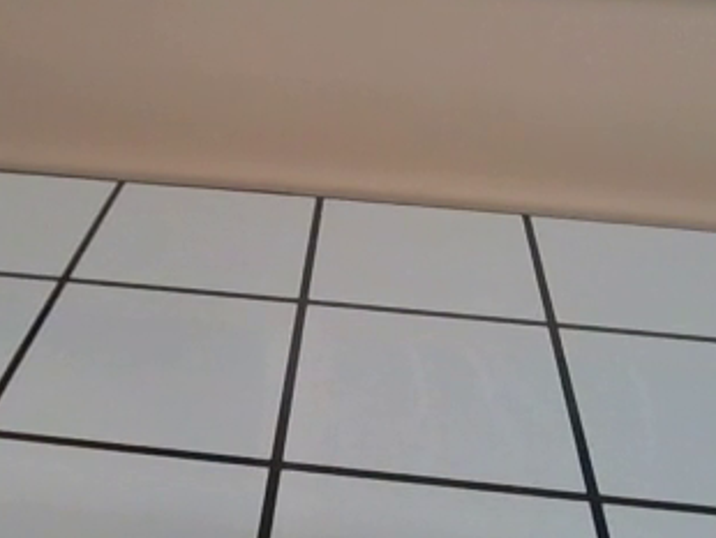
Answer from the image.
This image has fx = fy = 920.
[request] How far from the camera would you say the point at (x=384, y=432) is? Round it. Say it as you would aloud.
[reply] thirty-one centimetres
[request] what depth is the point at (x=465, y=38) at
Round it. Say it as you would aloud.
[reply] forty-six centimetres
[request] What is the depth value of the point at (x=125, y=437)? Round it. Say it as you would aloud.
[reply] twenty-nine centimetres
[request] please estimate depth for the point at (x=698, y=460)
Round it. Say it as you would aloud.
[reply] thirty-one centimetres
